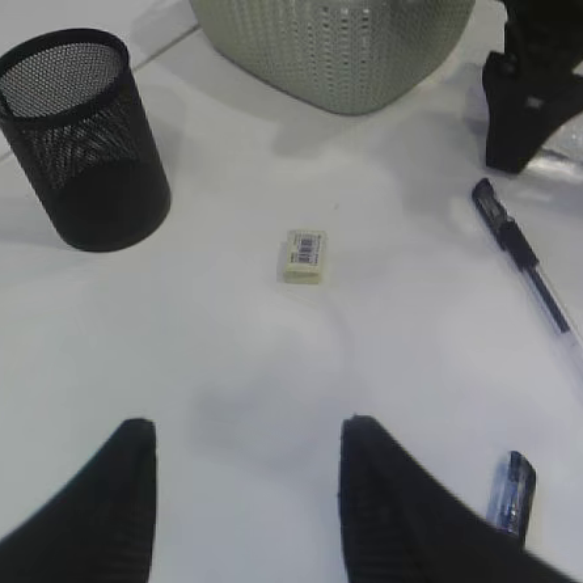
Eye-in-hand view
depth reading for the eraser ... 36.9 cm
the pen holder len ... 13.1 cm
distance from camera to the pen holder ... 34.3 cm
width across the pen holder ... 7.8 cm
